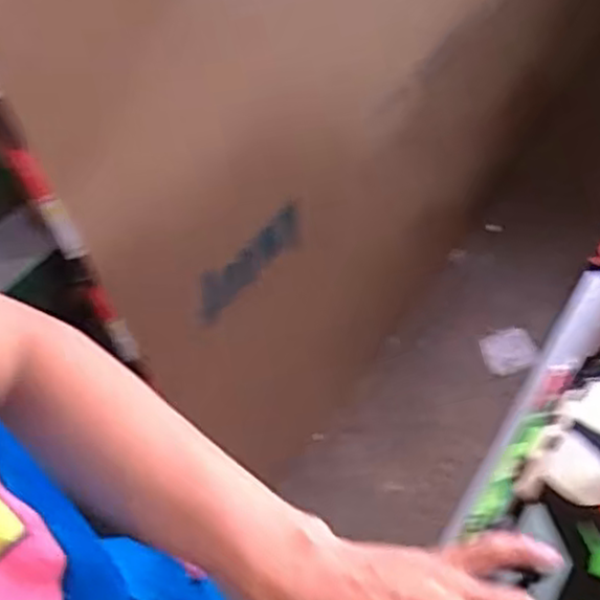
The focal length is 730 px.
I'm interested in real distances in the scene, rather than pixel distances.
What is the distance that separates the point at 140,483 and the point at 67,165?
1.635 ft

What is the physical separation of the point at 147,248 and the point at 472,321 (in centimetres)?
93.1

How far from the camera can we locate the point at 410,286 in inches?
68.29

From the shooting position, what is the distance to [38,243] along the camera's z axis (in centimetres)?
74.3

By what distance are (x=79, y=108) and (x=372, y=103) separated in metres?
0.539

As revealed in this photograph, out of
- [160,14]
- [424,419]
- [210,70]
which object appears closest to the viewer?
[160,14]

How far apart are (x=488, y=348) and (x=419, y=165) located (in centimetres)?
42.4

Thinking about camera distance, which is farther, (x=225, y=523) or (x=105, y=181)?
(x=105, y=181)

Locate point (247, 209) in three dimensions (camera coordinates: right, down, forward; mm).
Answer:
(-67, -118, 947)

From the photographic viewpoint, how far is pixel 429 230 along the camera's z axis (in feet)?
5.697

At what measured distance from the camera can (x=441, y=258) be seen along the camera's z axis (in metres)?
1.790

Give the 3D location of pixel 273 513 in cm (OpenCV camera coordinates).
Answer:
(-1.4, 11.8, 42.6)

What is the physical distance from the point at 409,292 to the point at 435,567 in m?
1.338

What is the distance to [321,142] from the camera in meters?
1.075

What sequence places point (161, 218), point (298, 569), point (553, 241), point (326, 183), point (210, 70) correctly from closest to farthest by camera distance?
1. point (298, 569)
2. point (210, 70)
3. point (161, 218)
4. point (326, 183)
5. point (553, 241)

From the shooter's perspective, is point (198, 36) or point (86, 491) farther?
point (198, 36)

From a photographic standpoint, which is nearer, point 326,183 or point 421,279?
point 326,183

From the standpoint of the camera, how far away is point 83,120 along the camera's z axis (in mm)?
767

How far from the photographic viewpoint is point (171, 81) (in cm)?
76.6

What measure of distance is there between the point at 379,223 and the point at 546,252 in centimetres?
52.0

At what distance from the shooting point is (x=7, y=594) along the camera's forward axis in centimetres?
31.6

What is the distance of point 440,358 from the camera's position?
1.610m

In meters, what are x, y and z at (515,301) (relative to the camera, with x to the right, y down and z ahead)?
(0.492, 0.000, 1.652)
